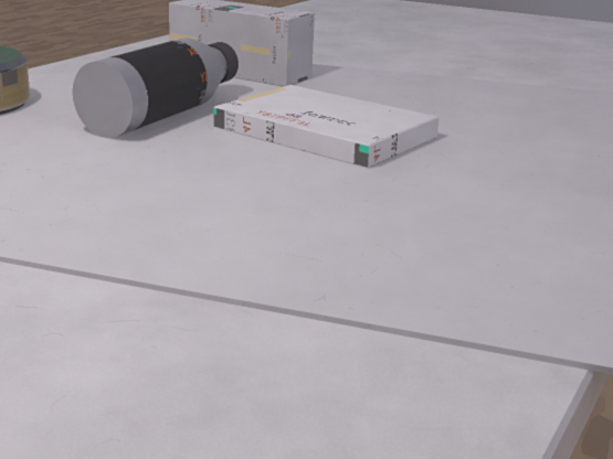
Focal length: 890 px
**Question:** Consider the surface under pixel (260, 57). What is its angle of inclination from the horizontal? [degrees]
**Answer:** 90 deg

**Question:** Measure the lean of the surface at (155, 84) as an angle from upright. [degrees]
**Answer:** 20 deg

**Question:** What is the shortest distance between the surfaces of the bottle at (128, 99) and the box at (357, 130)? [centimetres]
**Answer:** 2 cm

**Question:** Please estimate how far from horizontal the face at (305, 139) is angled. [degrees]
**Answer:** 90 deg

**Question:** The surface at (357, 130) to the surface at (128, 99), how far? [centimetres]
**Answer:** 14 cm

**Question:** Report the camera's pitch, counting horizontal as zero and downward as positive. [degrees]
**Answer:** 23 deg

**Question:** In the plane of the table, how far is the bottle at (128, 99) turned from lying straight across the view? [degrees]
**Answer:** 62 deg

